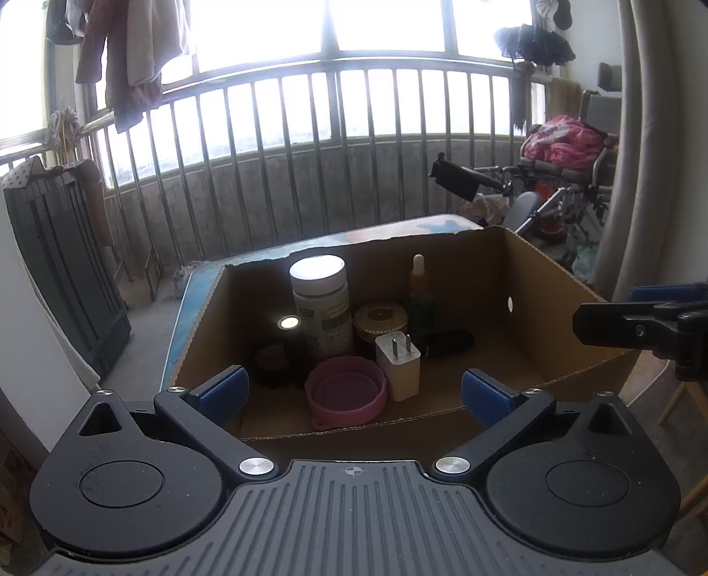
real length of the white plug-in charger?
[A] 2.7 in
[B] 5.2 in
A
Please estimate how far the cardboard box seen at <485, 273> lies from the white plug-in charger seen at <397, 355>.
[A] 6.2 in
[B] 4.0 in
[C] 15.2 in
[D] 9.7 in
A
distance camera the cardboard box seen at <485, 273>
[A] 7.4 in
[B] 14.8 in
B
